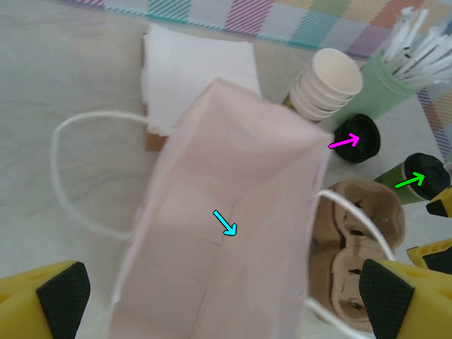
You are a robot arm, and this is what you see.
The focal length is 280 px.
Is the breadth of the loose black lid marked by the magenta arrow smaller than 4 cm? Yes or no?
no
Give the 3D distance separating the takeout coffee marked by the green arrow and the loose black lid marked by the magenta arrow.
14.3 cm
